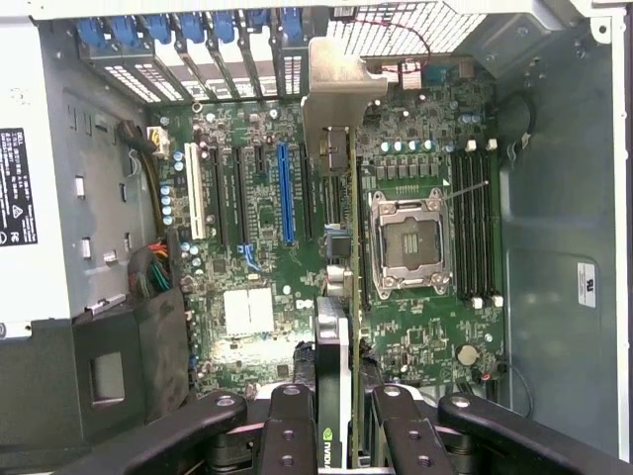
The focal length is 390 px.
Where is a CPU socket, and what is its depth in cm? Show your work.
Location: (409, 230)
Endpoints: (407, 200), (412, 287)
Apparent size = √((412 - 407)² + (287 - 200)²) = 87 px
Real size ≈ 8.3 cm
Distance from the camera = focal length × real size / apparent size = 390 × 8.3 / 87 = 37.2 cm
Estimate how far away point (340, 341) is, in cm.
13.6
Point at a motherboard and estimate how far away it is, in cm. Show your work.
Location: (260, 220)
Endpoints: (181, 252), (498, 224)
Apparent size = √((498 - 181)² + (252 - 224)²) = 318 px
Real size ≈ 30.2 cm
Distance from the camera = focal length × real size / apparent size = 390 × 30.2 / 318 = 37.0 cm
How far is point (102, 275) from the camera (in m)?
0.259
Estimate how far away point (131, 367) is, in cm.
24.6
